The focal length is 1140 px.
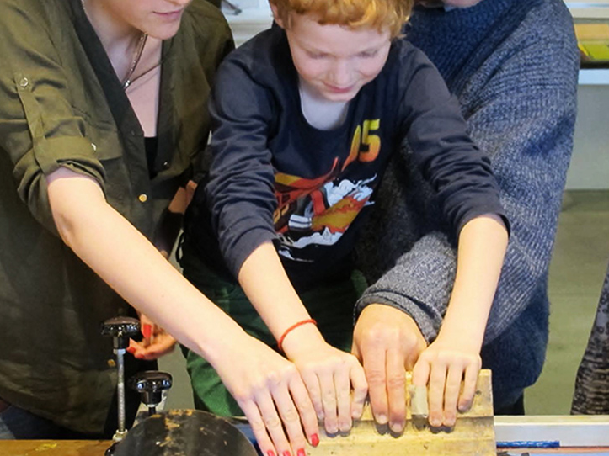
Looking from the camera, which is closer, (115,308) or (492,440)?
(492,440)

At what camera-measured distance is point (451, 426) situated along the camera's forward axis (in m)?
1.24

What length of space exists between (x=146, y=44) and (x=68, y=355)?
17.2 inches

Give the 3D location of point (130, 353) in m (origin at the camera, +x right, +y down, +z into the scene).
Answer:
(-0.25, 0.18, 1.60)

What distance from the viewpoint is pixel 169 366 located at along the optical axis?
151 inches

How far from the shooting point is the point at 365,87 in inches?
58.4

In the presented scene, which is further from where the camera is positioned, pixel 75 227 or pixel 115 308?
pixel 115 308

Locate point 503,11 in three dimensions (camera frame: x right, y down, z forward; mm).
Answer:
(272, -297, 1567)

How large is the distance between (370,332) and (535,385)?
2.53 m

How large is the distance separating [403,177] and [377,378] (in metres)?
0.42

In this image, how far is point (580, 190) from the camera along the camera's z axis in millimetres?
5558

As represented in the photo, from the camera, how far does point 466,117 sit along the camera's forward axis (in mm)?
1573

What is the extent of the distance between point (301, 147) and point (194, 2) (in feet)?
1.13

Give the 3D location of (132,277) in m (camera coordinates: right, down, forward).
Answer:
(-0.19, 0.05, 1.25)

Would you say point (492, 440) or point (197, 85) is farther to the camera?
point (197, 85)

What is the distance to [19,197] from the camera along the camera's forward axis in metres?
1.45

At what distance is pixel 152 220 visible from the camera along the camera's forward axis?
1.55 meters

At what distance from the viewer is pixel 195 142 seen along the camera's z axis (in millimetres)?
1573

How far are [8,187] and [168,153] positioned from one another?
0.72 feet

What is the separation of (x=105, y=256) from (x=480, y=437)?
0.46 m

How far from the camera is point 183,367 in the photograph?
12.5 feet
